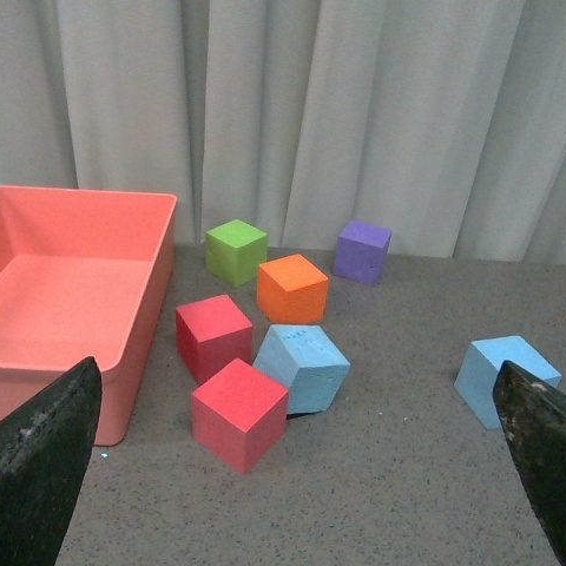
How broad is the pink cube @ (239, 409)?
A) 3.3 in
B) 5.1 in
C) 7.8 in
A
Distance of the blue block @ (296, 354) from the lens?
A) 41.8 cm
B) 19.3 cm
A
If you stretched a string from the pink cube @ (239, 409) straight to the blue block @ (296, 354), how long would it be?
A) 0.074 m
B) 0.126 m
A
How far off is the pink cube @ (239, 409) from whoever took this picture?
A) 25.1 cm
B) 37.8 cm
B
